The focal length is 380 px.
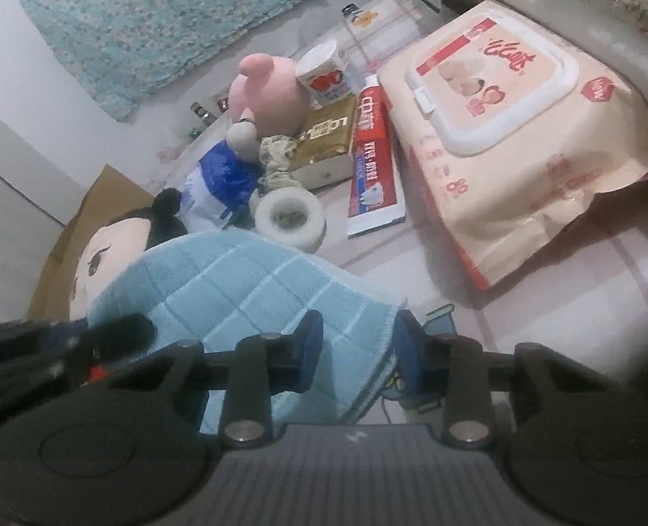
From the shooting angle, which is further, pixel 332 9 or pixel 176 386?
pixel 332 9

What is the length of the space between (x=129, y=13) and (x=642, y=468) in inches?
79.05

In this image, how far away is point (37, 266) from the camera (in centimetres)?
129.1

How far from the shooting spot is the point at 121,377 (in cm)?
8.3

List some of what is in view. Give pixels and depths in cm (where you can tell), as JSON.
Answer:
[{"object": "toothpaste tube", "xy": [370, 158]}, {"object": "bed", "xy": [582, 285]}, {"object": "gold packet", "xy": [326, 142], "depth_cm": 27.7}, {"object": "pink plush toy", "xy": [262, 91], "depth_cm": 31.0}, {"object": "small cup", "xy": [326, 70], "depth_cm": 29.0}]

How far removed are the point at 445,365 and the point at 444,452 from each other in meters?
0.043

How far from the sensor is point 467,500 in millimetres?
46

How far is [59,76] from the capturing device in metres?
1.410

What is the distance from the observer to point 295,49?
5.286ft

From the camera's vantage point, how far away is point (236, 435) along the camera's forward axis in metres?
0.064

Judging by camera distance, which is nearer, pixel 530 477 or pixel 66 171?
pixel 530 477

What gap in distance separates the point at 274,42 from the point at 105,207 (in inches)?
56.58

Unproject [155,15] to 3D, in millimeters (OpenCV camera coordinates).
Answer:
(-809, -1120, 1370)

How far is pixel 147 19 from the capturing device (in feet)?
4.517

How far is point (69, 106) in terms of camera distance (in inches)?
56.31

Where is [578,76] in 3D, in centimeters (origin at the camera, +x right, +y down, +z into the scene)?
(10.7, -7.8, 12.1)

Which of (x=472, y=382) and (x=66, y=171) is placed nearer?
(x=472, y=382)
